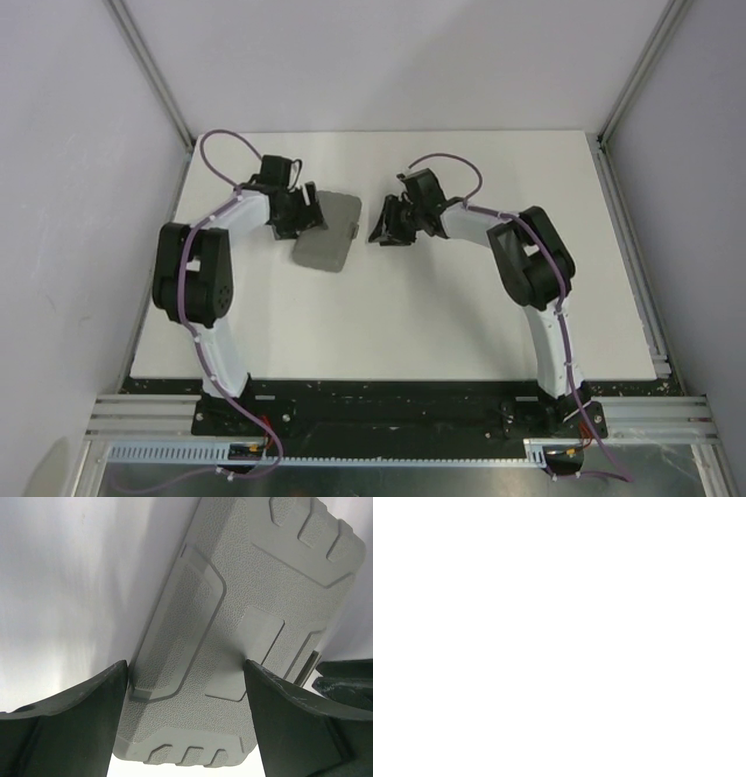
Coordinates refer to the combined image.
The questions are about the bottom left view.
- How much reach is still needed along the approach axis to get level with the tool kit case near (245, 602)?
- Approx. 2.2 centimeters.
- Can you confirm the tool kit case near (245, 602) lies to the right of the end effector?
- Yep.
